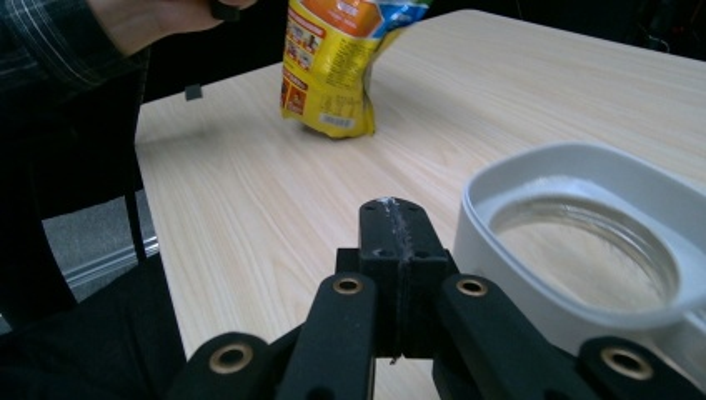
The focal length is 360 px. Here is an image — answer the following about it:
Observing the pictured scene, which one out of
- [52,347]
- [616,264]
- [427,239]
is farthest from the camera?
[52,347]

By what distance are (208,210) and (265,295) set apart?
10.8cm

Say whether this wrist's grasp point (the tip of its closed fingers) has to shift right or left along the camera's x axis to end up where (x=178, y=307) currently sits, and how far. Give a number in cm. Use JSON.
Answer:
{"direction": "left", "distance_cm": 12.0}

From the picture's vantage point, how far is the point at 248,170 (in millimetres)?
339

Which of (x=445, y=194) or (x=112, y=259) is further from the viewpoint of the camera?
(x=112, y=259)

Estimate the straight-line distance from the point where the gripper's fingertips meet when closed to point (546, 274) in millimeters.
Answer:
160

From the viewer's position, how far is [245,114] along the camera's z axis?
0.430 m

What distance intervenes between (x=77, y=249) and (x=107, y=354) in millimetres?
1212

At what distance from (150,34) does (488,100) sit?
0.330m

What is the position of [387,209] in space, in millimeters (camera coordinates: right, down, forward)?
(10, 3, 108)

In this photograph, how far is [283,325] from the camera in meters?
0.214

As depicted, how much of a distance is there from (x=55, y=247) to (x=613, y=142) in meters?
1.595

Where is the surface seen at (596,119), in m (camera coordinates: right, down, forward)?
(0.237, -0.078, 0.348)

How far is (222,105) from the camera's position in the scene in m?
0.456

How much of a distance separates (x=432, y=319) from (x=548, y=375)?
0.030m

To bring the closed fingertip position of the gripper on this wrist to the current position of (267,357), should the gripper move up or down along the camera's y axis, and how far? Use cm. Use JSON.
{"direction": "down", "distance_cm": 1.7}

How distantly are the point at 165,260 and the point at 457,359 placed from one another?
25.0 cm

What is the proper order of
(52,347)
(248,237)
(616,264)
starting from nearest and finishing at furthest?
(616,264) < (248,237) < (52,347)

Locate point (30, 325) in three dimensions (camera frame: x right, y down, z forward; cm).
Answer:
(-28.9, 11.3, 32.3)

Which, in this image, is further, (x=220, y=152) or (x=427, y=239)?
(x=220, y=152)

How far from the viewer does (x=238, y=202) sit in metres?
0.305

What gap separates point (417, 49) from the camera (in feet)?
1.755

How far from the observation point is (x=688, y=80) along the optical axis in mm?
388

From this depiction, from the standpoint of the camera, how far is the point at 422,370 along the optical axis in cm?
18.6

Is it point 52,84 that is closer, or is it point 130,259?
point 52,84

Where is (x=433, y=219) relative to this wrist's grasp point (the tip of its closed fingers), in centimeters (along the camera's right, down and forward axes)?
(5.1, 0.8, 15.5)

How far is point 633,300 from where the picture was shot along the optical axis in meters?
0.203
